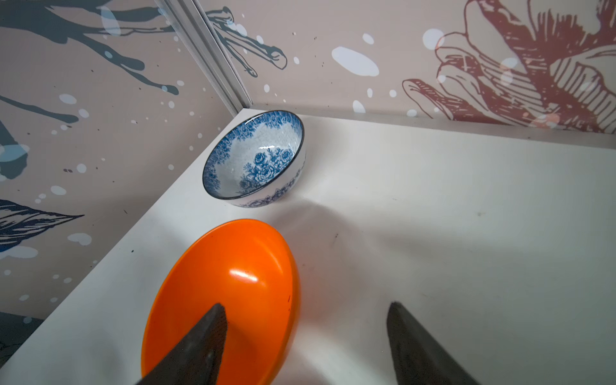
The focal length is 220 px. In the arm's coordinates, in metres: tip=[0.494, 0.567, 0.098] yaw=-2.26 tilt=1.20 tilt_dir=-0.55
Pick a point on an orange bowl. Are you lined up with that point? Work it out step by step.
Orange bowl: pixel (233, 283)
Spot straight below the gripper: (342, 341)
Error right in the image: about -0.084 m
Error up in the image: about 0.041 m
Image right, in the arm's axes = (cos(yaw), sin(yaw)) = (cos(-2.26), sin(-2.26)) = (-0.636, -0.772)
Image up, in the arm's axes = (-sin(yaw), cos(yaw)) = (0.772, -0.636)
Move = error right * image right + error up * image up = -0.084 * (-0.636, -0.772) + 0.041 * (0.772, -0.636) = (0.085, 0.039) m
Goal = tip + move = (0.494, 0.567) + (0.085, 0.039) = (0.579, 0.606) m
Length of the move = sqrt(0.085^2 + 0.039^2) = 0.094 m
Lined up (within 0.02 m)? 0.094 >= 0.02, so no
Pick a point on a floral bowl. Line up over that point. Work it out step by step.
Floral bowl: pixel (255, 159)
Spot straight below the gripper: (342, 341)
Error right in the image: about -0.087 m
Error up in the image: about 0.186 m
Image right, in the arm's axes = (cos(yaw), sin(yaw)) = (cos(-2.26), sin(-2.26)) = (-0.636, -0.772)
Image up, in the arm's axes = (-sin(yaw), cos(yaw)) = (0.772, -0.636)
Move = error right * image right + error up * image up = -0.087 * (-0.636, -0.772) + 0.186 * (0.772, -0.636) = (0.199, -0.051) m
Goal = tip + move = (0.494, 0.567) + (0.199, -0.051) = (0.693, 0.516) m
Length of the move = sqrt(0.199^2 + (-0.051)^2) = 0.205 m
Lined up before moving (within 0.02 m)? 0.205 >= 0.02, so no
